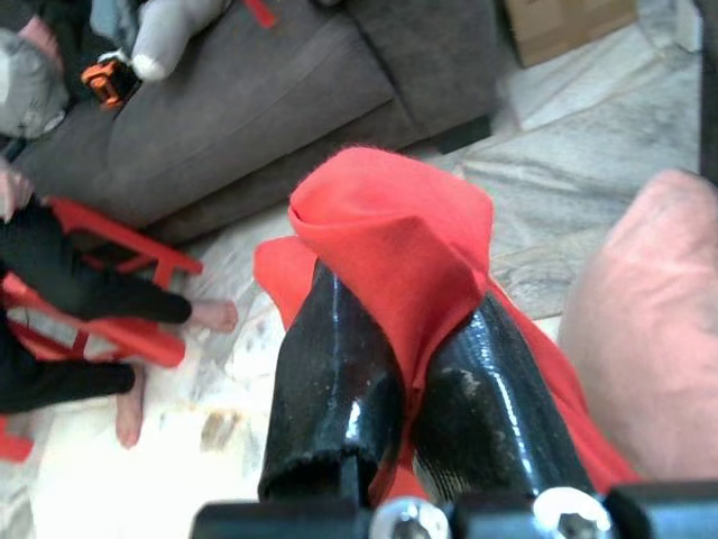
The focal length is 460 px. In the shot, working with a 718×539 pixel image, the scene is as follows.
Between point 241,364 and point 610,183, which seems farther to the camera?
point 241,364

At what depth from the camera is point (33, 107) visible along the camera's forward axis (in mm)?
1211

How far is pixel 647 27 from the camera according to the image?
92.5cm

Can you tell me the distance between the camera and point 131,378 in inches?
44.64

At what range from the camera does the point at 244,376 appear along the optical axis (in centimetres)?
104.1

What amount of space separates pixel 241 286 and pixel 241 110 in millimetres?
475

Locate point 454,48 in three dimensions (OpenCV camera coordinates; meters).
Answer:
(0.176, -0.400, 0.823)

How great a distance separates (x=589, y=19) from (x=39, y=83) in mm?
1367

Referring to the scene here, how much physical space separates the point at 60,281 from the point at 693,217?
980 millimetres

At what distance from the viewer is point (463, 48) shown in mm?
820

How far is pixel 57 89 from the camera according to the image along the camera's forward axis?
1250 mm

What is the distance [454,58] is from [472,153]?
23.0 centimetres

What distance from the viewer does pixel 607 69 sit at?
0.929 meters

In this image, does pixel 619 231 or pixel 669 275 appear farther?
pixel 619 231

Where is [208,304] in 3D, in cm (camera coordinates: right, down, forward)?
(-38.4, 9.5, 115.4)

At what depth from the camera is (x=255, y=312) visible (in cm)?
112.2

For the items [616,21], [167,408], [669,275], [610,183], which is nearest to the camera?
[669,275]

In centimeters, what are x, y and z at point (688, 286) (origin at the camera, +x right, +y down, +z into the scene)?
(30.4, 1.7, 41.5)

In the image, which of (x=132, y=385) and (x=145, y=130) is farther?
(x=132, y=385)

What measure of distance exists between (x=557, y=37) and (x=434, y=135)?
1.116ft

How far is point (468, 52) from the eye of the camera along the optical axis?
0.825m

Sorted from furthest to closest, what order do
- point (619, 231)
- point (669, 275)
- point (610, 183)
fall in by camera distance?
point (610, 183)
point (619, 231)
point (669, 275)

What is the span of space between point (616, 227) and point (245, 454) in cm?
80.8
